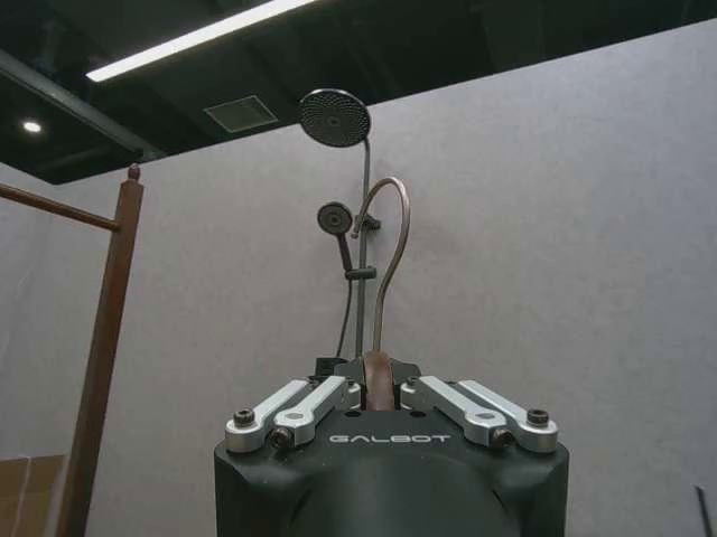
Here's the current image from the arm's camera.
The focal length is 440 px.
What's the distance to the point at (43, 383) from the camera position? Measure in m.
roughly 2.14 meters
Tell me: the point at (62, 332) or the point at (184, 64), which is nearer the camera?
the point at (62, 332)
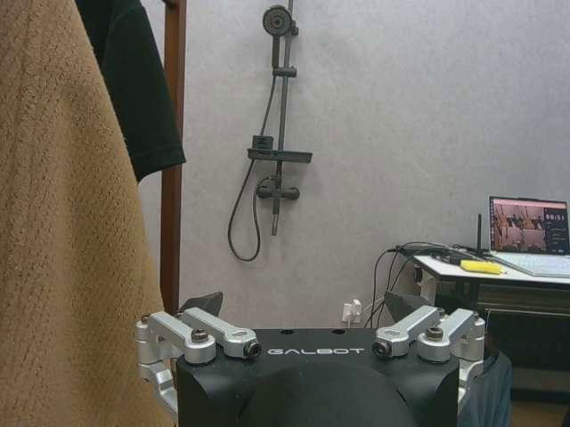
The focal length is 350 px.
What's the distance to the point at (301, 58) from the camera position? Measure in m.
roughly 1.57 meters
Tell me: the point at (499, 152) or the rack post near (171, 218), which is nearer the camera?
the rack post near (171, 218)
